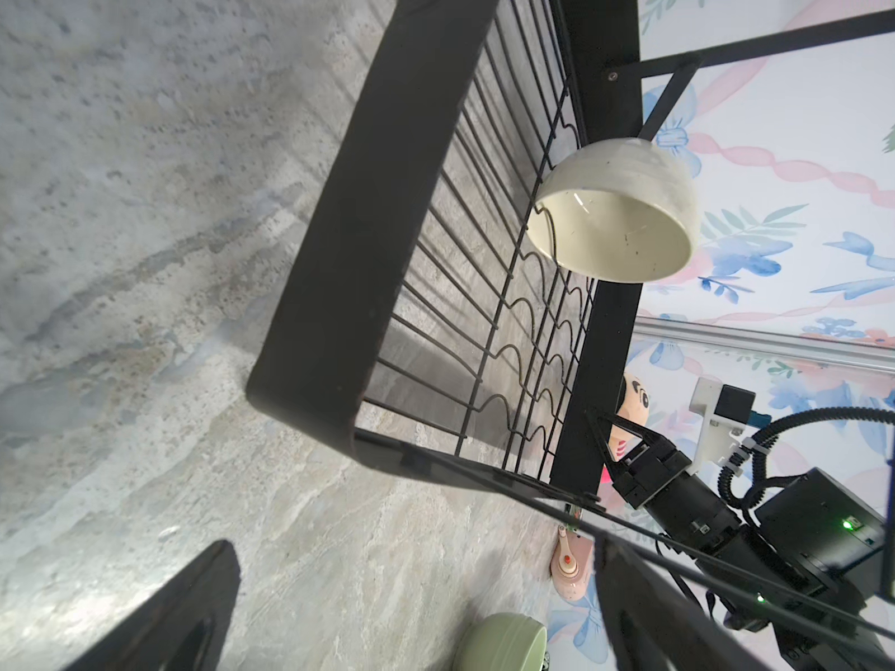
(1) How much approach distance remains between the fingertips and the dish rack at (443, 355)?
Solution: Around 15.4 cm forward.
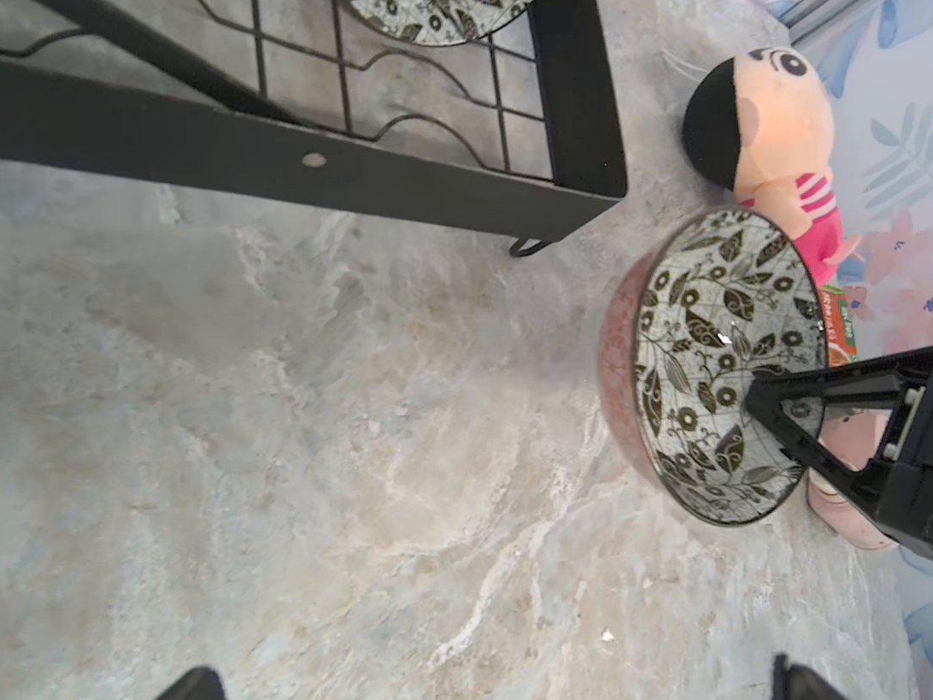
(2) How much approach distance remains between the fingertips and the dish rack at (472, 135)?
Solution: Around 28.9 cm forward.
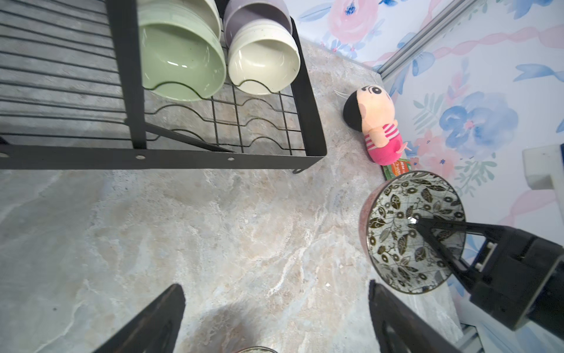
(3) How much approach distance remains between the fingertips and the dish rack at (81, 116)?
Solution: Around 18.3 cm forward.
